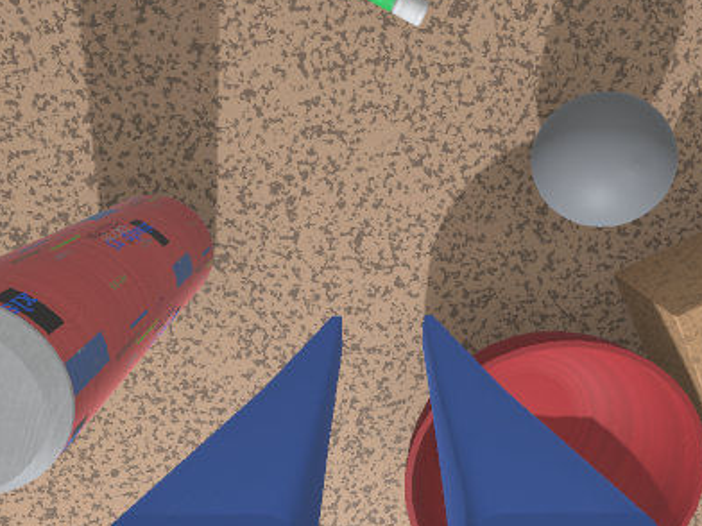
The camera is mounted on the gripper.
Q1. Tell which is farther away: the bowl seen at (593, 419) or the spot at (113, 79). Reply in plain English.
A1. Probably the bowl seen at (593, 419).

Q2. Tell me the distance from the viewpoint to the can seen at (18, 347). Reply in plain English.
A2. Depth: 12.6 centimeters.

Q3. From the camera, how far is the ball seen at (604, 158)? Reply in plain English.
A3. Somewhere near 18.7 centimeters.

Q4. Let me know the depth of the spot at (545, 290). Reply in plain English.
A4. I'd say 26.1 centimeters.

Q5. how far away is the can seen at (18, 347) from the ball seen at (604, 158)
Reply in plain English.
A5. Close to 18.9 centimeters.

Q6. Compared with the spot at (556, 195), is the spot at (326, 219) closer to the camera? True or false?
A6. False.

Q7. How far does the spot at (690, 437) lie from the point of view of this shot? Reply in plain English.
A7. The spot at (690, 437) sits about 23.2 centimeters away.

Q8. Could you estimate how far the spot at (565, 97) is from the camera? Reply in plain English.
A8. 23.2 centimeters.

